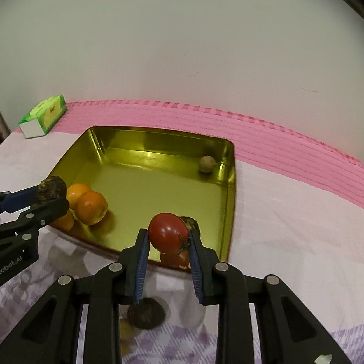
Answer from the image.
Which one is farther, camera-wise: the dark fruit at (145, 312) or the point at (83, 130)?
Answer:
the point at (83, 130)
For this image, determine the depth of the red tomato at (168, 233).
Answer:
~10.6cm
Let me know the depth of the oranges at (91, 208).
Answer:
~17.3cm
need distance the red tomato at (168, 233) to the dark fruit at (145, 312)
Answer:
~9.0cm
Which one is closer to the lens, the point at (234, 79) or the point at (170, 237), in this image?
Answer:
the point at (170, 237)
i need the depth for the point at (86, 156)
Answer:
~26.5cm
